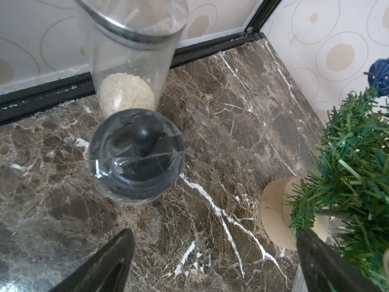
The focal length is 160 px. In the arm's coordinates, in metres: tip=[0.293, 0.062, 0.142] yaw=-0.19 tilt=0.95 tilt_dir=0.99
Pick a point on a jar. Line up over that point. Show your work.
Jar: at (132, 62)
Spot straight below the gripper: (163, 226)
Gap right in the image ≈ -0.060 m
Gap up in the image ≈ 0.106 m
Image right, in the arm's axes = (cos(yaw), sin(yaw)) = (cos(-0.19), sin(-0.19)) = (0.982, -0.189)
Image up, in the arm's axes = (-sin(yaw), cos(yaw)) = (0.189, 0.982)
Move = gap right × image right + gap up × image up = -0.060 × (0.982, -0.189) + 0.106 × (0.189, 0.982) = (-0.039, 0.115) m
Target = tip + move = (0.293, 0.062) + (-0.039, 0.115) = (0.254, 0.177) m
Distance to move = √((-0.039)² + 0.115²) = 0.121 m
Already lined up (within 0.02 m)? 0.121 ≥ 0.02, so no
